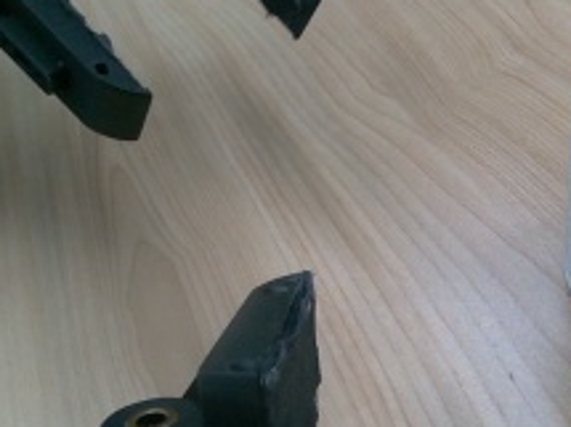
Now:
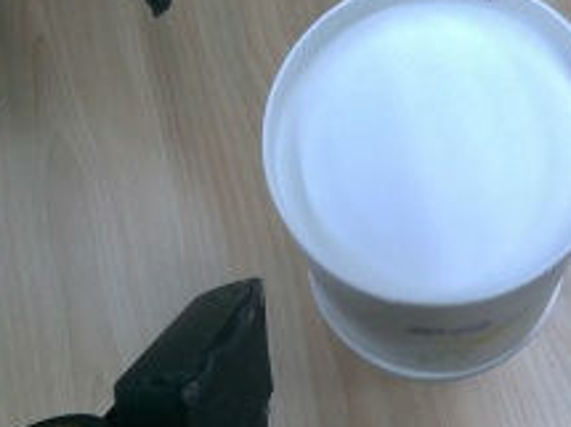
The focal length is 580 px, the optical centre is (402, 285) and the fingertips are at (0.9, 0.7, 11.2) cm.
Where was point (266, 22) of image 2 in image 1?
[354, 88]
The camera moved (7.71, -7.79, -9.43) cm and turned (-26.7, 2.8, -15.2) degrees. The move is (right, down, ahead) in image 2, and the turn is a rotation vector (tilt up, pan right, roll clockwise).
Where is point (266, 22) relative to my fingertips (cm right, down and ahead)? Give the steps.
In image 1: (354, 88)
Lens distortion: small
Without the rotation = (354, 88) rotated by (26.7, -2.8, 15.2) degrees = (421, -316)
Disparity in y = -316 - 22 = -338 px
Pixels from centre = -316 - 285 = -601 px
Depth = (focal length * move down - pixels from centre * move ahead) / disparity = (580 * (-7.79) - (-601) * (-9.43)) / (-338) = (-4518.2 - 5667.43) / (-338) = -10185.63 / (-338) = 30.1 cm
Right of the camera = (x - centre x) * depth / focal length = (266 - 402) * 30.1 / 580 = -7.1 cm
Down from the camera = (y - centre y) * depth / focal length = (22 - 285) * 30.1 / 580 = -13.6 cm
Offset = (right, down, depth) - fingertips = (-7.1, -13.6, 30.1) - (0.9, 0.7, 11.2) = (-8.0, -14.3, 18.9) cm
Is that point where the fingertips would close? no
